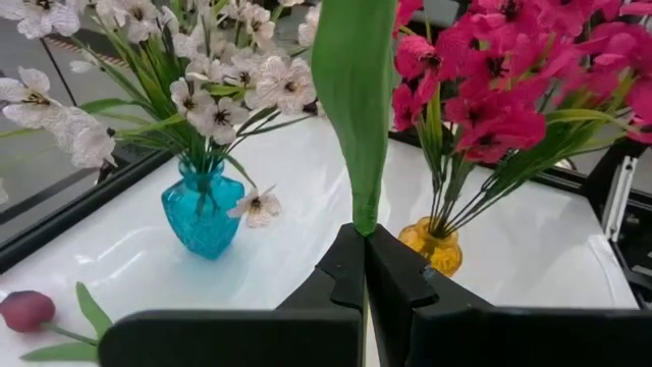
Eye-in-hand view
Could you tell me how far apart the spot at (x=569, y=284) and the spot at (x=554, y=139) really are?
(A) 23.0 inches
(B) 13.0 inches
B
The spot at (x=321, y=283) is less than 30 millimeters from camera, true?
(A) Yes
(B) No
B
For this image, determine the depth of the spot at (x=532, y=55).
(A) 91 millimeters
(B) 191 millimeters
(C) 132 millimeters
B
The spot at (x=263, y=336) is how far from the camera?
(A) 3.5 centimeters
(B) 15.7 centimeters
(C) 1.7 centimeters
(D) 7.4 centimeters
A
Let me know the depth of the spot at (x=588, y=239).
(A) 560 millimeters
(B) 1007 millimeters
A
